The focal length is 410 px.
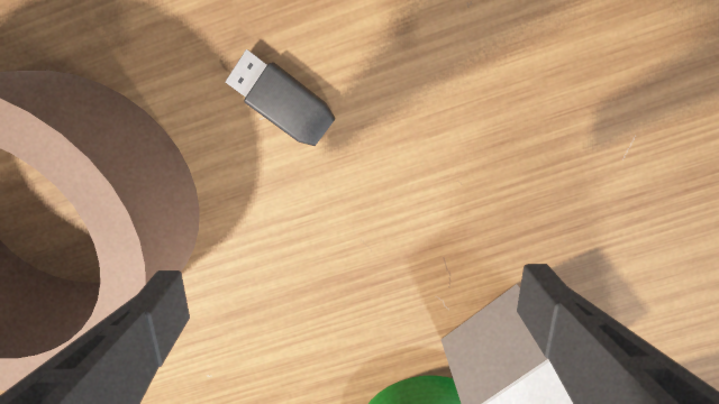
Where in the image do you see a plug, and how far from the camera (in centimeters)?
(281, 99), 14.6 centimeters

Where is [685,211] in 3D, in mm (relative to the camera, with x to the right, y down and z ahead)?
(140, 4, 175)

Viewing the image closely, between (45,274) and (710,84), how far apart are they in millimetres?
283

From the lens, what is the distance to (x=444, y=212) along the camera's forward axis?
0.565 ft

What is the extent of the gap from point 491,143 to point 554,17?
0.162ft

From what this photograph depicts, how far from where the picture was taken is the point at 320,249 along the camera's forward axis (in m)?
0.18

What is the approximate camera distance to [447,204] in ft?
0.56

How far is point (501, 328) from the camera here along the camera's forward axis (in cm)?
17.1

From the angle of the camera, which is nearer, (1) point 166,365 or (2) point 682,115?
(2) point 682,115

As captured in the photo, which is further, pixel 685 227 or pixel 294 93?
pixel 685 227

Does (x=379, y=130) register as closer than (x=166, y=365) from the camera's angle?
Yes

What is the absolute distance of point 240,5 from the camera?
143 mm

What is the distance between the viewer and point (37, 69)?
149 millimetres

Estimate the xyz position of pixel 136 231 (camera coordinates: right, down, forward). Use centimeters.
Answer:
(-6.6, 0.9, 12.0)

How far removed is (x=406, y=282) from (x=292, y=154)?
0.250ft

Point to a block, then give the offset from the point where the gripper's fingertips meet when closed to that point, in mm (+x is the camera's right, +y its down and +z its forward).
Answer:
(501, 359), offset (57, 38, 51)

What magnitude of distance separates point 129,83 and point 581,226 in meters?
0.19

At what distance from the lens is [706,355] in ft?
0.66

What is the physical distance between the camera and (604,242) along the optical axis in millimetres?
179
